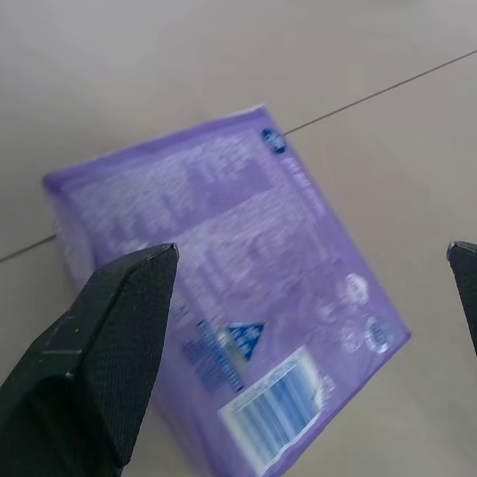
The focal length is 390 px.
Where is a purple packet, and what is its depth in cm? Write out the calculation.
Position in the image: (282, 325)
Endpoints: (139, 145), (320, 430)
Span in pixels = sqrt((320 - 139)^2 + (430 - 145)^2) = 338 px
Actual span ≈ 11.3 cm
Distance = focal length * actual span / span in pixels = 390 * 11.3 / 338 = 13.0 cm
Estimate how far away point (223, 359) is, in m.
0.120
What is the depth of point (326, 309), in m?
0.143
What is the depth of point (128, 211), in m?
0.123
